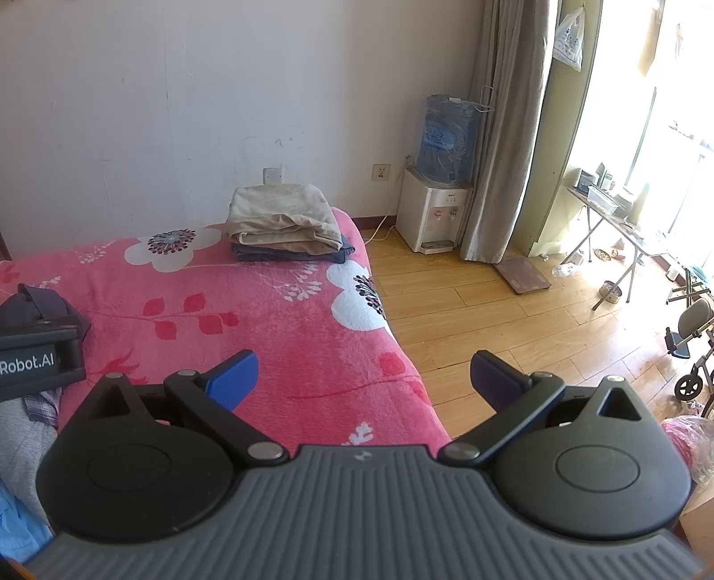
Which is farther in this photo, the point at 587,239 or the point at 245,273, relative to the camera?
the point at 587,239

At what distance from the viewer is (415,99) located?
4.536 ft

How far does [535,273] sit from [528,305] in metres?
0.267

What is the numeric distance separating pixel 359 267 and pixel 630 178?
194.6 cm

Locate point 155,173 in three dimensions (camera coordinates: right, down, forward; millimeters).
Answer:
(-956, -487, 1264)

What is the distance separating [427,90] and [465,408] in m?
1.386

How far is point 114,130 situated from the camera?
41.64 inches

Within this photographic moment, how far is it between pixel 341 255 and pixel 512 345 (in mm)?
969

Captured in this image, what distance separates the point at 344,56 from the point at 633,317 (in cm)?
207.3

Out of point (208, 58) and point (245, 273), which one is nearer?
point (245, 273)

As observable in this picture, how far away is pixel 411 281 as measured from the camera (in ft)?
4.833

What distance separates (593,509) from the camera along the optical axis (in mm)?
35

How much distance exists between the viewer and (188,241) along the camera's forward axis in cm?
65.7

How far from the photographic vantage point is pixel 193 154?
1278mm

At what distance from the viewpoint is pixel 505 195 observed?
135.3 cm

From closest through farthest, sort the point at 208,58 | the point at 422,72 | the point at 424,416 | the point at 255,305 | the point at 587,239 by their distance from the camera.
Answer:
the point at 424,416 < the point at 255,305 < the point at 208,58 < the point at 422,72 < the point at 587,239

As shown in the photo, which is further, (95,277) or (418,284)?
(418,284)

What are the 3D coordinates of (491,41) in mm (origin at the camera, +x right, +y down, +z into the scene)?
(582, -1040, 1075)

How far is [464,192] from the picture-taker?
144.8cm

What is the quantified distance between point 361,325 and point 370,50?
1.282 metres

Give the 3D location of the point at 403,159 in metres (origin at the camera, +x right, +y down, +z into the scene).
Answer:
(0.224, -0.600, 1.577)

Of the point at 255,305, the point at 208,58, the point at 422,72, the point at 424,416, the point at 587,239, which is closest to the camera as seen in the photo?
the point at 424,416

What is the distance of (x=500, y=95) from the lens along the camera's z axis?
3.768 ft
